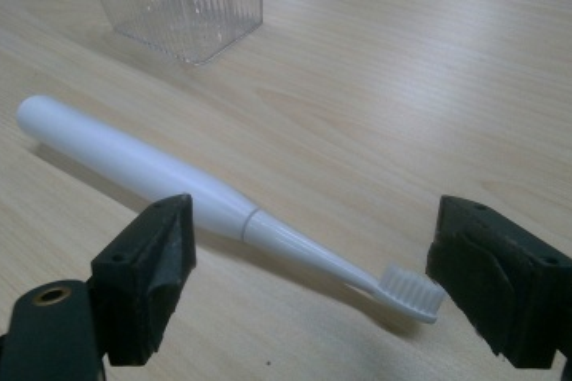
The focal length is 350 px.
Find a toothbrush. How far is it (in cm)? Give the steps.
Position in the image: (152, 172)
Opposite edges: (217, 233), (237, 192)
Apparent size = √((237 - 217)² + (233 - 192)²) = 46 px
Physical size ≈ 2.1 cm
Depth = focal length · physical size / apparent size = 350 · 2.1 / 46 = 16.0 cm
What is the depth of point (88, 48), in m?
0.265
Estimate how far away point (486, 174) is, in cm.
18.6
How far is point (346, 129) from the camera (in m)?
0.208
